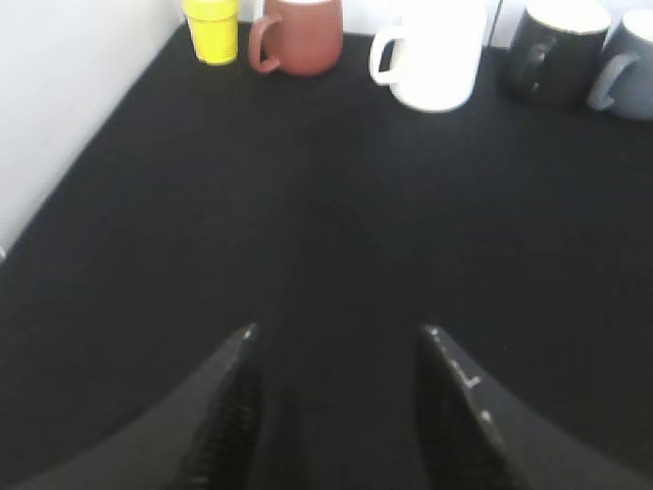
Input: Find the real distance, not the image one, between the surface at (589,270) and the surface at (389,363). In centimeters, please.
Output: 17.6 cm.
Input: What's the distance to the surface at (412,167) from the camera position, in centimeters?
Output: 45.4 cm.
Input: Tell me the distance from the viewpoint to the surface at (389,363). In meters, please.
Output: 0.318 m.
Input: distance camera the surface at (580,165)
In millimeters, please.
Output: 465 mm.
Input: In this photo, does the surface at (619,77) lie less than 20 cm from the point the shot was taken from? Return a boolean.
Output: False
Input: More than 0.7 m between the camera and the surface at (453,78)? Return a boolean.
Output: False
